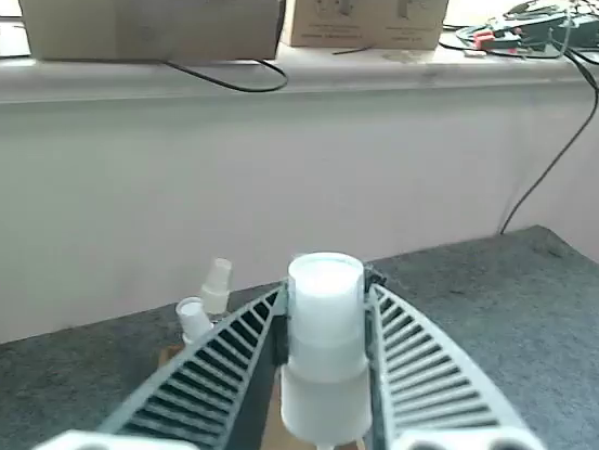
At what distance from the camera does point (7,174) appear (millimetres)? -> 408 millimetres
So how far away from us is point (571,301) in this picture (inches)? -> 23.6 inches
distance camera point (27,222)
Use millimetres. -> 434 millimetres
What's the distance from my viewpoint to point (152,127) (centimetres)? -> 44.0 centimetres
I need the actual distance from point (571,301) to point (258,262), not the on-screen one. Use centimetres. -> 38.7 centimetres
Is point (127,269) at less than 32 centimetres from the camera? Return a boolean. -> false
